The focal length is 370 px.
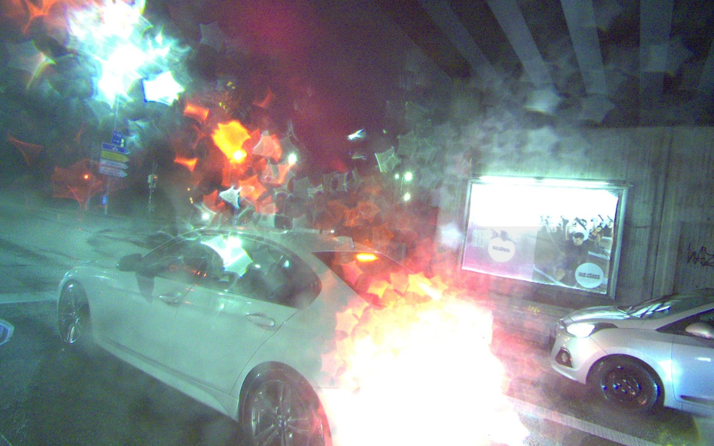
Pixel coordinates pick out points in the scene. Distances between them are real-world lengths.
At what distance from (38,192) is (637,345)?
5484cm

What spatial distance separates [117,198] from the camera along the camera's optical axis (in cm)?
4546

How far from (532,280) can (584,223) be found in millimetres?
1894

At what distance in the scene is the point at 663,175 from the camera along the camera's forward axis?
8.78 metres

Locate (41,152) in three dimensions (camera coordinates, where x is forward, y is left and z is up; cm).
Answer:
(5052, 4361, 1067)

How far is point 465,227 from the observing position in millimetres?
10779

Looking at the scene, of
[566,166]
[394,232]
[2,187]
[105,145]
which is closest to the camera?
[566,166]

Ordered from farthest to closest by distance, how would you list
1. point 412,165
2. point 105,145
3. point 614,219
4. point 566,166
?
point 412,165 → point 105,145 → point 566,166 → point 614,219

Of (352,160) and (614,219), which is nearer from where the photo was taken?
(614,219)

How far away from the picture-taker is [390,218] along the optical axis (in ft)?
57.2

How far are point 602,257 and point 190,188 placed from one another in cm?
5158

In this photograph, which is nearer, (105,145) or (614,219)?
(614,219)

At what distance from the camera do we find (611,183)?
342 inches

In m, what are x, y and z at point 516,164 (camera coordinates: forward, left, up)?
(10.36, -4.46, 1.86)

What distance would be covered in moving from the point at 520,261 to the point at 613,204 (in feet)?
8.35

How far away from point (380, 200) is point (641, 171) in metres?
29.0

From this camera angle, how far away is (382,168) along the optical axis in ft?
123

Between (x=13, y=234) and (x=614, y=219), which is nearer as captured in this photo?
(x=614, y=219)

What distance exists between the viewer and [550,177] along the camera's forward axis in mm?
9922

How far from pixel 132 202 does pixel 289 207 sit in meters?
30.7

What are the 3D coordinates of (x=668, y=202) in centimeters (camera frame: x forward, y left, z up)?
(872, -736, 71)

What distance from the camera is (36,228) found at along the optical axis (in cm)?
1357

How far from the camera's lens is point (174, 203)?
159 feet
